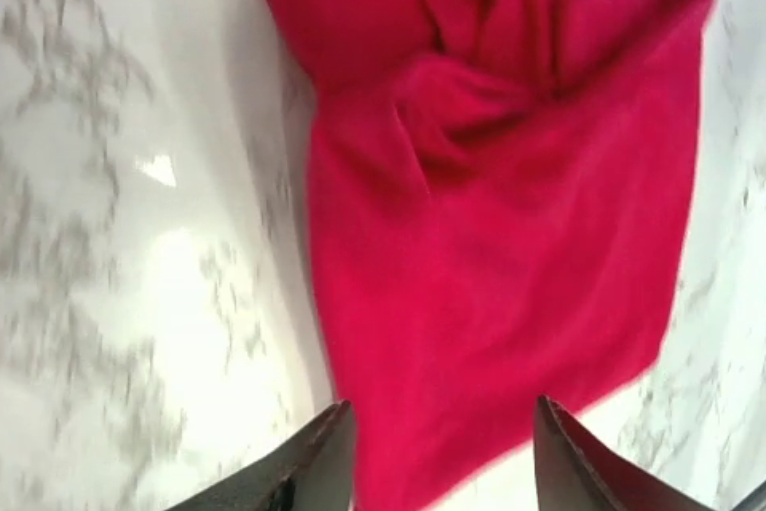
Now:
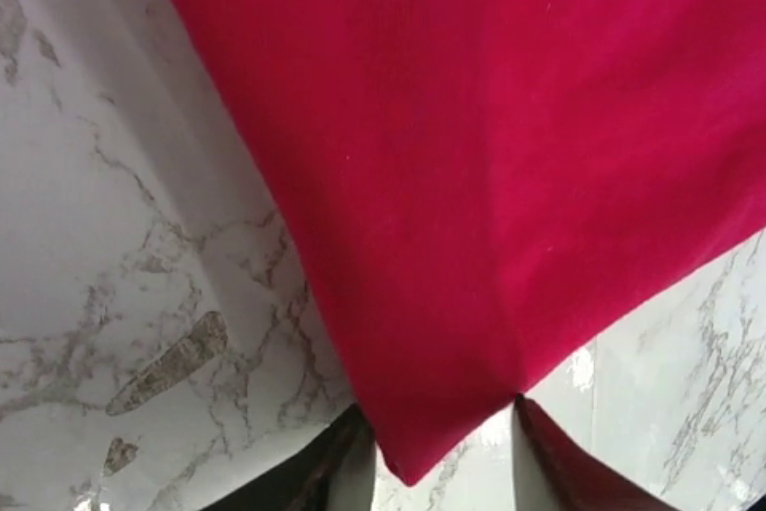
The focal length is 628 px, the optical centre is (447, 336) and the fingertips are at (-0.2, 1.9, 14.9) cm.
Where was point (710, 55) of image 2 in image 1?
[529, 338]
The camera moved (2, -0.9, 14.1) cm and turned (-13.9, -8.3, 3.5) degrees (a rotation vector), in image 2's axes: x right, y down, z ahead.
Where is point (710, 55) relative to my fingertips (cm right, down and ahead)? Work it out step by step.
Same point in image 1: (529, 338)
Lens distortion: small
Without the rotation = (529, 338) rotated by (13.9, 8.3, -3.5) degrees = (624, 172)
Parallax in y = 172 - 55 = 117 px
Pixels from centre = 172 - 336 = -164 px
Depth = (focal length * move down - pixels from centre * move ahead) / parallax = (628 * (-0.9) - (-164) * 14.1) / 117 = (-565.2 - (-2312.4)) / 117 = 1747.2 / 117 = 14.9 cm
Right of the camera = (x - centre x) * depth / focal length = (710 - 447) * 14.9 / 628 = 6.2 cm
Down from the camera = (y - centre y) * depth / focal length = (55 - 336) * 14.9 / 628 = -6.7 cm
Offset = (right, down, depth) - fingertips = (6.2, -6.7, 14.9) - (-0.2, 1.9, 14.9) = (6.4, -8.6, 0.0) cm
Would the fingertips close on that exact spot? no
